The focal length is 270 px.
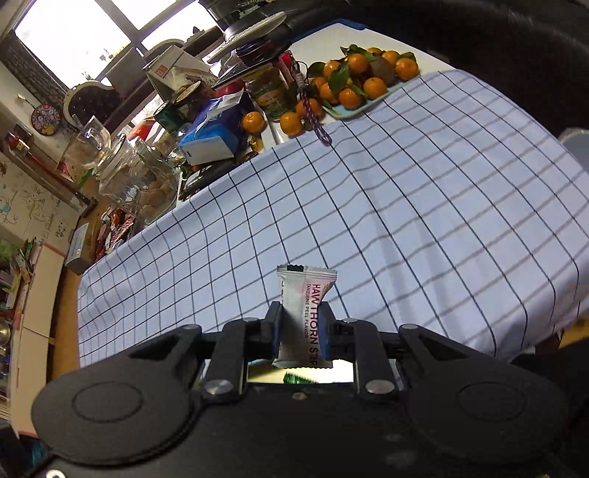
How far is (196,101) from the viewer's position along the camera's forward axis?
51.6 centimetres

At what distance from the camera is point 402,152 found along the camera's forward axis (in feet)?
1.07

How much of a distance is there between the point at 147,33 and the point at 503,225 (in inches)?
116.03

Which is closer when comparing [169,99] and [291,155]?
[291,155]

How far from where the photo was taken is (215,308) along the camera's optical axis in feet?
1.12

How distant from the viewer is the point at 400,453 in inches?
1.43

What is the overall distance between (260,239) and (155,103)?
191.5cm

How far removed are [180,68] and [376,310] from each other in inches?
27.33

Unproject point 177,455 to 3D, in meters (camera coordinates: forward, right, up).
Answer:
(0.034, -0.022, -0.038)

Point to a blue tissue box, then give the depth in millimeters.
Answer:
(212, 138), 414 millimeters

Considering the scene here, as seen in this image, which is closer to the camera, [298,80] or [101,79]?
[298,80]

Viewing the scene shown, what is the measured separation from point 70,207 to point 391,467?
2.89 meters

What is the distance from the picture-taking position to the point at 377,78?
370mm

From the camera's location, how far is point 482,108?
29.7 centimetres

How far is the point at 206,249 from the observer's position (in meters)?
0.40

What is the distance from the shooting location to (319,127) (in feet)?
1.30

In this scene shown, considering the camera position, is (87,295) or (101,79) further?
(101,79)

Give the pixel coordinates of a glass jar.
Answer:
[143,180]

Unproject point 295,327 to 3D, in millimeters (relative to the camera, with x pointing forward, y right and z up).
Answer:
(129, -3, -41)
